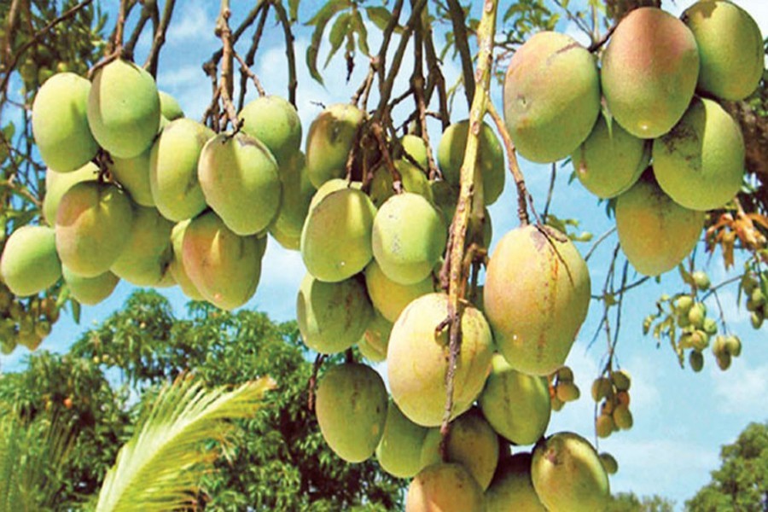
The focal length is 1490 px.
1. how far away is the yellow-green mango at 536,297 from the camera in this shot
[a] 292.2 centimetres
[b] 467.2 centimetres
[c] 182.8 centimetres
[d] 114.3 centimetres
d
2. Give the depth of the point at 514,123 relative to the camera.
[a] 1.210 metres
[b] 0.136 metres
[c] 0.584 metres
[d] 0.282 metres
a
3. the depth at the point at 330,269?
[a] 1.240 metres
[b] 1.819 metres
a
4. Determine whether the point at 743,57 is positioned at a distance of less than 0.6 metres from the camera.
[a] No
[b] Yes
a
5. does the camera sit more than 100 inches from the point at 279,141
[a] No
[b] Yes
a
